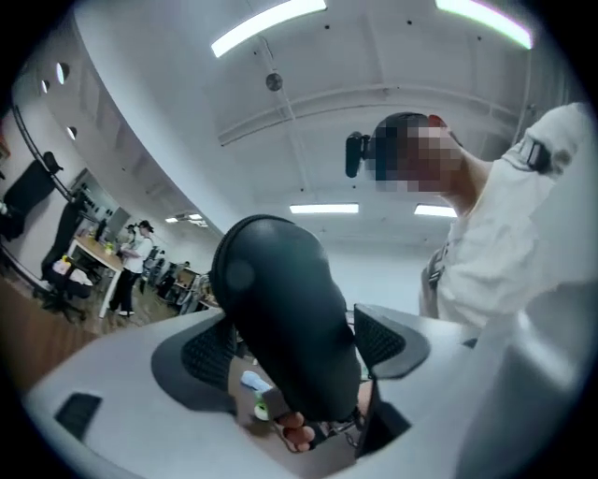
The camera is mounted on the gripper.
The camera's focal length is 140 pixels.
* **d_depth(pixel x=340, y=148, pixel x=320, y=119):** 35 centimeters
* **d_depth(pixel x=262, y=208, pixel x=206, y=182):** 139 centimeters
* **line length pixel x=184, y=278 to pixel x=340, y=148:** 569 centimeters
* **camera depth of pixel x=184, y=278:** 393 centimeters
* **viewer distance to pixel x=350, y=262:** 317 centimeters
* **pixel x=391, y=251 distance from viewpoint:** 299 centimeters
